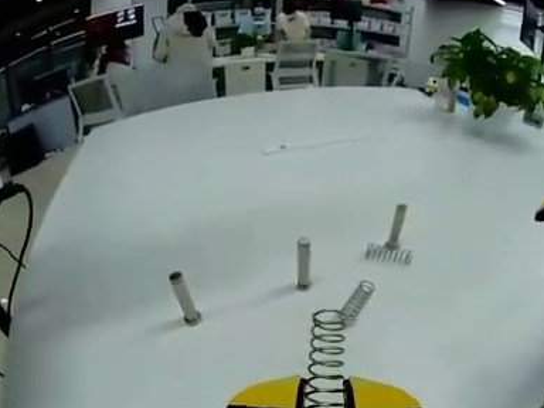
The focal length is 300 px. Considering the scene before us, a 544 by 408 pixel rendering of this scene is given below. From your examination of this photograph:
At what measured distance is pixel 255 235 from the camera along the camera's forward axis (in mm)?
363

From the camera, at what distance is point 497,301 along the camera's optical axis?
9.46 inches

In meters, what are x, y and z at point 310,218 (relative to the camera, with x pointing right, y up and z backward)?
(0.050, -0.019, -0.386)

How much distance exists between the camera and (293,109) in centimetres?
87.1

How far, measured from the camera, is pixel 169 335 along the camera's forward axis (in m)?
0.25

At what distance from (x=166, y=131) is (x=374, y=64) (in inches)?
113.59

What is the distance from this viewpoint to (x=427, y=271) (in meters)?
0.29

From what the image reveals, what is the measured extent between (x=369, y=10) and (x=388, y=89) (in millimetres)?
5565

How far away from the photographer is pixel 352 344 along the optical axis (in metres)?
0.23

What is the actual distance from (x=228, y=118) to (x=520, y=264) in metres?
0.76

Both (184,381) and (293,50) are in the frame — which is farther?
(293,50)

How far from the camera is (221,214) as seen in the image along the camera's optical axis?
40.6cm

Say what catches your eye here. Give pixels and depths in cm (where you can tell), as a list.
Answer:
- thin grey coil spring [327, 339]
- green plant [496, 70]: 59.1 cm

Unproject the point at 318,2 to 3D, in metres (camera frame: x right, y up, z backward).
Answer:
(0.660, 3.943, -4.809)

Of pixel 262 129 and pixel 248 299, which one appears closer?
pixel 248 299

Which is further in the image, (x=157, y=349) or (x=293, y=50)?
(x=293, y=50)

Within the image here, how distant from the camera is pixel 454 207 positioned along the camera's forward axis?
39.8 cm

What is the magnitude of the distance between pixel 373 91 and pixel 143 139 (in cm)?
94.5
